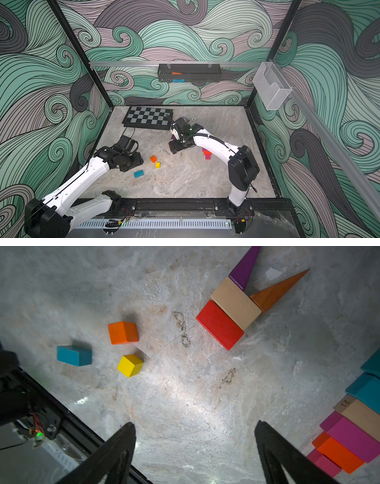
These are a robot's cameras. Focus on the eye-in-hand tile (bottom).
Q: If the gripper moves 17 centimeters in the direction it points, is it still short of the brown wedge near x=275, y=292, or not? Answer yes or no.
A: no
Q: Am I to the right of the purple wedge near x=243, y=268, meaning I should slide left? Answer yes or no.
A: no
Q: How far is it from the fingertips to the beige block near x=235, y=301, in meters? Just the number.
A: 0.146
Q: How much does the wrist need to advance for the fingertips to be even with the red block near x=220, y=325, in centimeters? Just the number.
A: 10.7
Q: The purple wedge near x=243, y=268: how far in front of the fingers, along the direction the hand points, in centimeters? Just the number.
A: 12.8
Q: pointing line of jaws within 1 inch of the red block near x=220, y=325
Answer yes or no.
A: no
